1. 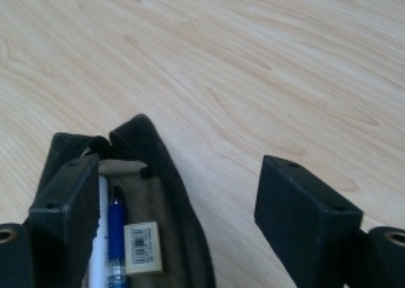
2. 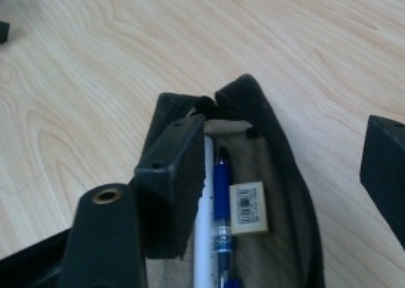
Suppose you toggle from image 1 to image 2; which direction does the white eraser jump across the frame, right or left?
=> Right
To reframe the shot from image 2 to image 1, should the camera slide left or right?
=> Right
